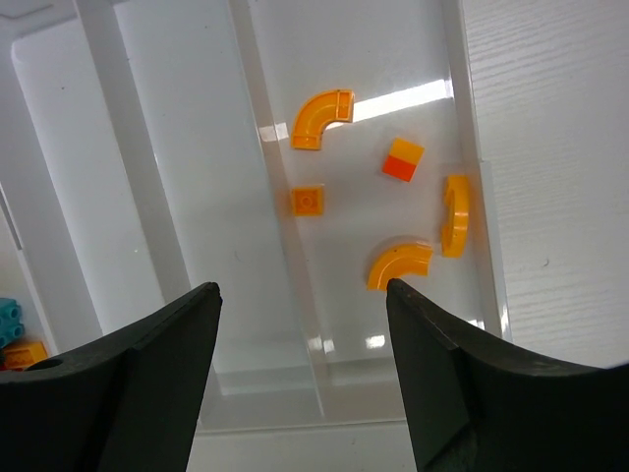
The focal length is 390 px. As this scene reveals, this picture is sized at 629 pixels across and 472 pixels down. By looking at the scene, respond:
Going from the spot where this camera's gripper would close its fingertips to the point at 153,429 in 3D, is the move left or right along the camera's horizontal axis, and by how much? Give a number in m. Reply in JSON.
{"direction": "left", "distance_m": 0.032}

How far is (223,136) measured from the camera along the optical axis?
9.05 inches

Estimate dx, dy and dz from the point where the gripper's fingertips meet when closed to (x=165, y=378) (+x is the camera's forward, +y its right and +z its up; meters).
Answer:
(-0.053, -0.032, -0.015)

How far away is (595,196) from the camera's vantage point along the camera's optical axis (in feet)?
0.666

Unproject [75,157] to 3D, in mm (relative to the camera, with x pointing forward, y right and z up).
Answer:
(251, -157, 53)

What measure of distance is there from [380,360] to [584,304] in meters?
0.121

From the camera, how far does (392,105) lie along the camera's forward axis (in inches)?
8.23

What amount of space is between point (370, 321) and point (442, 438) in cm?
15.6

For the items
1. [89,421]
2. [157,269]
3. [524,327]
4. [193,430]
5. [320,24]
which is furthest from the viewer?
[157,269]

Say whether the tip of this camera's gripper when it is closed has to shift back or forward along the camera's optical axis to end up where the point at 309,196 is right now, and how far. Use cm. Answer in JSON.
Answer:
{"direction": "forward", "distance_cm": 7.2}

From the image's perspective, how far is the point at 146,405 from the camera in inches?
3.37

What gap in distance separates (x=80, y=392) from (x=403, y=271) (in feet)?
0.604

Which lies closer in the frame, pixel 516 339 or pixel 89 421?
pixel 89 421

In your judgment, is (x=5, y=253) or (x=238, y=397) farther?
(x=5, y=253)

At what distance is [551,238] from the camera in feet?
0.695

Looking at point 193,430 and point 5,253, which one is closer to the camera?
point 193,430

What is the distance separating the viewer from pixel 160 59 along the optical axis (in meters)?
0.226

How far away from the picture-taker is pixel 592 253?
0.689 feet

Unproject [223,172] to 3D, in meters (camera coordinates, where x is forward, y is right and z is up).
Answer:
(0.235, -0.056, 0.040)

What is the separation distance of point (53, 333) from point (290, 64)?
0.220m

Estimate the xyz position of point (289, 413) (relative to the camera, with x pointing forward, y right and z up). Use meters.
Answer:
(0.240, -0.017, -0.108)

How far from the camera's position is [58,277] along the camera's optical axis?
252mm

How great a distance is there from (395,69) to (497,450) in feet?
0.618

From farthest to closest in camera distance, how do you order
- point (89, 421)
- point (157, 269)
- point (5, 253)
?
point (5, 253), point (157, 269), point (89, 421)

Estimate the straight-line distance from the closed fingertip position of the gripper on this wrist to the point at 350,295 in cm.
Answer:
9.5

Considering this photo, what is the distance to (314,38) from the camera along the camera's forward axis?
0.208 m

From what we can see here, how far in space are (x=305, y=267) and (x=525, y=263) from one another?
0.127 meters
